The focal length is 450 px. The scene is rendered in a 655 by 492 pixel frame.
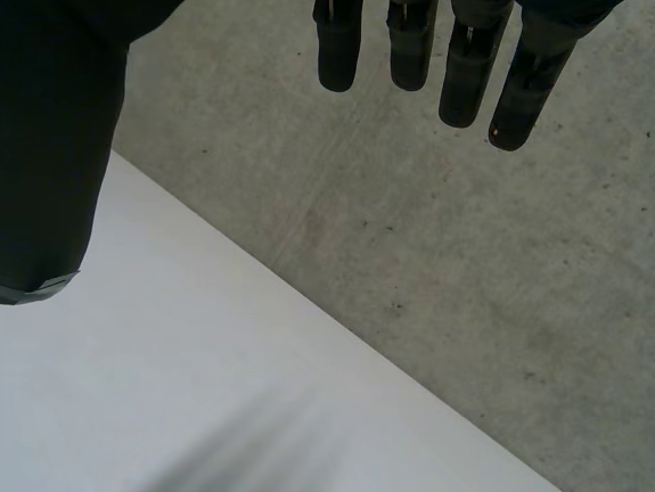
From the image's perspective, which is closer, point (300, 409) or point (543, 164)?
point (300, 409)

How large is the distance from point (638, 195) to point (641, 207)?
1.6 centimetres

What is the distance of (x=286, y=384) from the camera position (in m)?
0.471

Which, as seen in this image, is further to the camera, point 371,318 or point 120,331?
point 371,318

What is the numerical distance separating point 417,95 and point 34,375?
56.8cm

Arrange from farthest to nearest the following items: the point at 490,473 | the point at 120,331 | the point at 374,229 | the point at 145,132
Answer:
the point at 145,132, the point at 374,229, the point at 490,473, the point at 120,331

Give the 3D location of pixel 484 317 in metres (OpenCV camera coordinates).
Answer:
(0.222, 0.101, 0.637)

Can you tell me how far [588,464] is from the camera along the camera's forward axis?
23.73 inches

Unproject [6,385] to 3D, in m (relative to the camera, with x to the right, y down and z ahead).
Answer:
(-0.212, 0.092, 0.289)

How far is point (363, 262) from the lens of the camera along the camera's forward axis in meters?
0.692

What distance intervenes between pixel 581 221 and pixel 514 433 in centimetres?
30.8

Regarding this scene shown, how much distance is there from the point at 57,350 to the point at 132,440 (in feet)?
0.317

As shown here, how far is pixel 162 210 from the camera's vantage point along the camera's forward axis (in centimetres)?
71.1

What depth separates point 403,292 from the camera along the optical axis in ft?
2.211

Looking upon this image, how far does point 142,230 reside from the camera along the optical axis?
60.1 centimetres

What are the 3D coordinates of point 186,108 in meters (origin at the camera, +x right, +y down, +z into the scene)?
(-0.248, -0.241, 0.783)

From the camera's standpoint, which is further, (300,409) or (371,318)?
(371,318)

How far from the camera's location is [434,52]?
637 mm

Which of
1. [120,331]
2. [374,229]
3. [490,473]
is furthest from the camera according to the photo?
[374,229]

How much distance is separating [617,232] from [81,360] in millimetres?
617

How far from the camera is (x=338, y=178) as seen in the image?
697 millimetres

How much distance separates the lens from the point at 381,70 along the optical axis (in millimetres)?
664

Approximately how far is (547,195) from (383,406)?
0.349m
